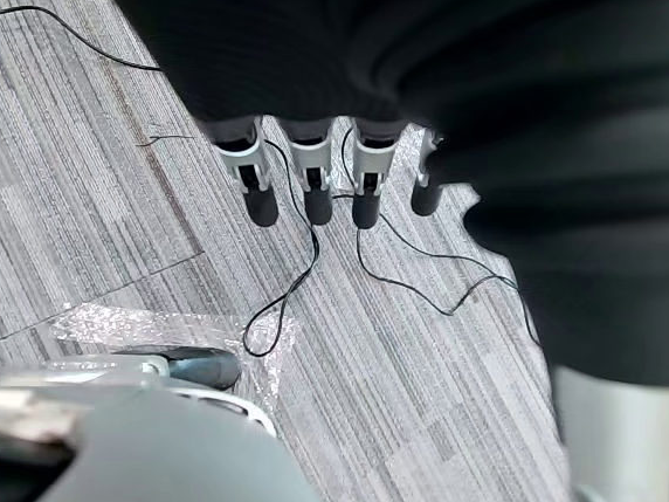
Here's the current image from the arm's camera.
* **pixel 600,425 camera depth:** 66 millimeters
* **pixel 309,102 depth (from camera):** 79 millimeters
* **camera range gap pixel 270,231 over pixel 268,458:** 456 millimeters
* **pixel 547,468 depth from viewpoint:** 651 millimeters
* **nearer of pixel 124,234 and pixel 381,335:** Pixel 124,234
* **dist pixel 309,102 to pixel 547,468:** 816 millimeters
